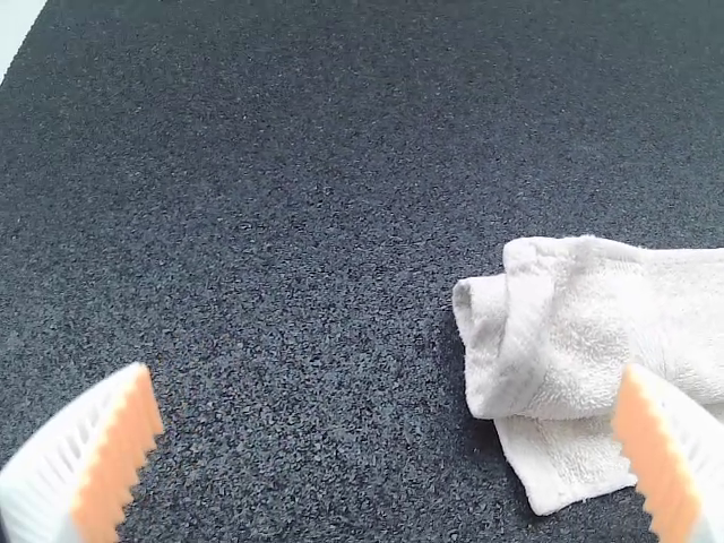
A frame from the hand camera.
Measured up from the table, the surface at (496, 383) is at 3 centimetres.
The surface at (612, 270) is 4 centimetres above the table.
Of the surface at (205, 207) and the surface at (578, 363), the surface at (578, 363) is higher.
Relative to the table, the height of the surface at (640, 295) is 3 centimetres.
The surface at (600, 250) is 5 centimetres above the table.
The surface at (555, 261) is 6 centimetres above the table.
